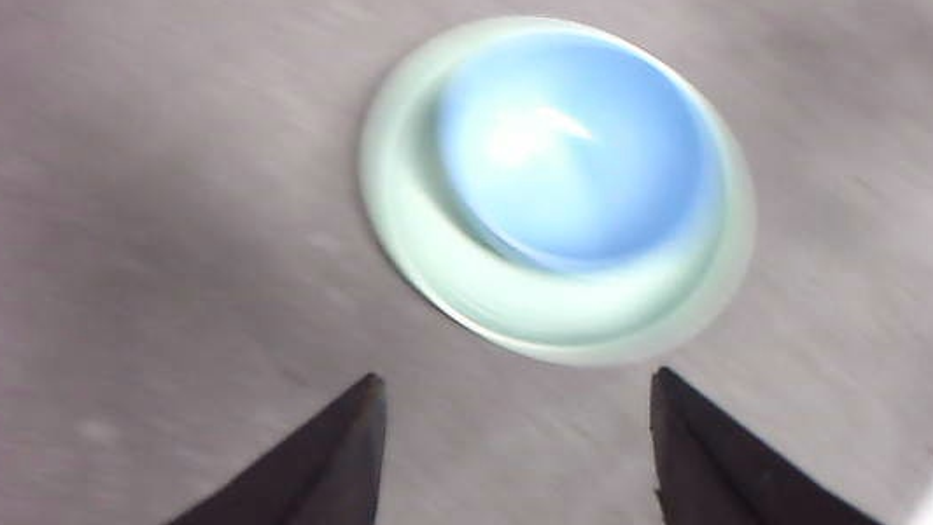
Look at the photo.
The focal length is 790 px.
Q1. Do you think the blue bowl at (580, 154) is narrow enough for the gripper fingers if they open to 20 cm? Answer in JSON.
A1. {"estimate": true}

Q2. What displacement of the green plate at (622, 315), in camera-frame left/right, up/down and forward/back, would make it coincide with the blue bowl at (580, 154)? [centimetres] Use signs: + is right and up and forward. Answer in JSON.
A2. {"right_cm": -1.9, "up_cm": 8.7, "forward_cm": 3.4}

